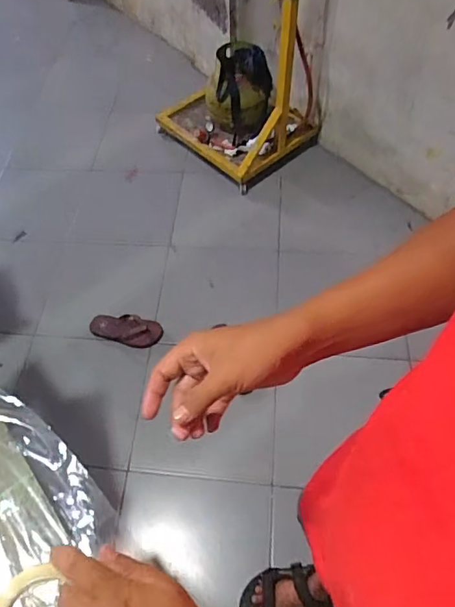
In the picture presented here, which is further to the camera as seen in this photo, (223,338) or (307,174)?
(307,174)

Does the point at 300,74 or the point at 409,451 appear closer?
the point at 409,451

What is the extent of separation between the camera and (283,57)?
1.653m

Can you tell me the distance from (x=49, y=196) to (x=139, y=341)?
0.746 m

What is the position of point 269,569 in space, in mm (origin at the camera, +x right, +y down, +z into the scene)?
(94, 626, 1257)

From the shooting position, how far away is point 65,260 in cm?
177.3

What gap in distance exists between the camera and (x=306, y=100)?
1.928 meters

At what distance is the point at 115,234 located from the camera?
2.008 meters

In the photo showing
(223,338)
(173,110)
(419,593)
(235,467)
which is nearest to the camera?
(419,593)

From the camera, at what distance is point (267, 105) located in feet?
6.791

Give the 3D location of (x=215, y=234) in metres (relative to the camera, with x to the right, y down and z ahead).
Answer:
(-0.047, -0.247, 1.770)

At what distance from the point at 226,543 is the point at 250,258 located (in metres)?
0.886

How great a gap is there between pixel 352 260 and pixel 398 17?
805mm

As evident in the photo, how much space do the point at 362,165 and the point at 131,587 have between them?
1949 millimetres

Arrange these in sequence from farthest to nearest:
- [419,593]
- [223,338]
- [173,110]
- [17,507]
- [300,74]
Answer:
[173,110], [300,74], [17,507], [223,338], [419,593]

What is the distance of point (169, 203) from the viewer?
206.1cm

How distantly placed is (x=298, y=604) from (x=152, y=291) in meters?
0.969

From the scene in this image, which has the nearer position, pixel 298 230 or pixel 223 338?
pixel 223 338

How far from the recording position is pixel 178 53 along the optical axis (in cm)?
246.0

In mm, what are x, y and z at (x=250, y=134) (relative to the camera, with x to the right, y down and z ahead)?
(89, -690, 2040)

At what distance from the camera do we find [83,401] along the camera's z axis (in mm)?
1626

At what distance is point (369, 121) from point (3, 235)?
55.73 inches

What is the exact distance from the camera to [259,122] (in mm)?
2066
